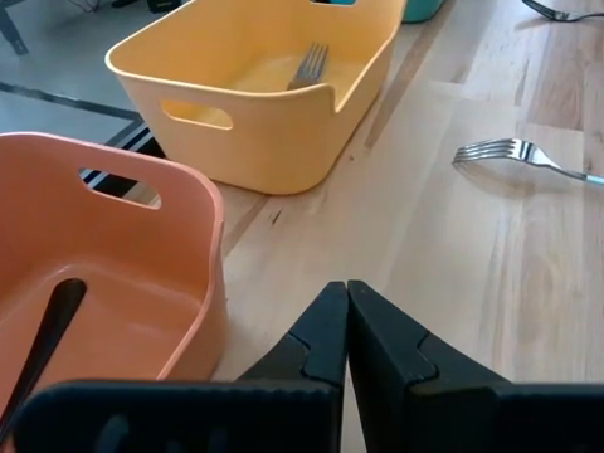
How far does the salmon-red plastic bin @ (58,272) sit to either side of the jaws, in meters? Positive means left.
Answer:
0.151
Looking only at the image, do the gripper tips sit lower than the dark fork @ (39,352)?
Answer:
no
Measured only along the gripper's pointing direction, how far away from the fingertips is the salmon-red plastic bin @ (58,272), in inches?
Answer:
4.1
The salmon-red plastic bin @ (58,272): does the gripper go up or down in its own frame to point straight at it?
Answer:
down
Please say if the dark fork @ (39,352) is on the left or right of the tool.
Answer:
left
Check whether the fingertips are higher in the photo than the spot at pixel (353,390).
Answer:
yes
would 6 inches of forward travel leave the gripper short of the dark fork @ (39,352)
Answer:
no
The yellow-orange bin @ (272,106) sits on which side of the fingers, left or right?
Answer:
left
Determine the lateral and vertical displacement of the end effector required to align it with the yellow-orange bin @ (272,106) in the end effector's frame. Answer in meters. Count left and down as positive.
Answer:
(0.030, -0.044)
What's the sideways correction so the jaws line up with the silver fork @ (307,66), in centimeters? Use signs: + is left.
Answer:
1.6
